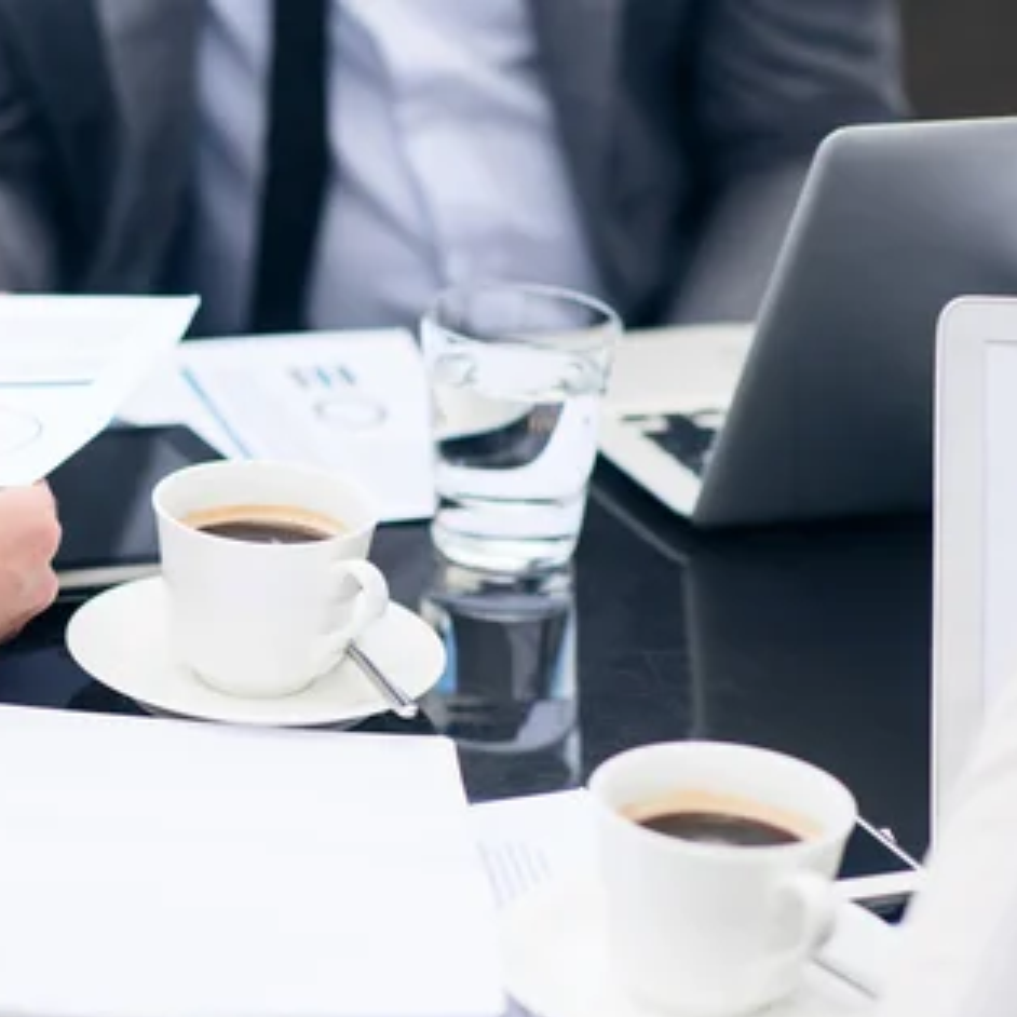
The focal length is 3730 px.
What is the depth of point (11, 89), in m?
2.02
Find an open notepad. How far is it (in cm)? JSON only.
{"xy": [202, 885], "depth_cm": 124.5}
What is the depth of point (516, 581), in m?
1.52
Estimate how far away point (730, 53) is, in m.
2.04
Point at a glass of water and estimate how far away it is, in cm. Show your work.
Location: (516, 422)
Opposite edges: (506, 574), (526, 286)
Apparent span = sqrt((526 - 506)^2 + (574 - 286)^2) = 289 px
Real span ≈ 11.8 cm
Distance = focal length * real span / apparent span = 3730 * 11.8 / 289 = 152.3 cm
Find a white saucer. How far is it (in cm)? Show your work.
Location: (176, 691)
Opposite edges: (66, 649), (435, 685)
Apparent span = sqrt((435 - 66)^2 + (685 - 649)^2) = 371 px
Real span ≈ 14.0 cm
Distance = focal length * real span / apparent span = 3730 * 14.0 / 371 = 140.8 cm
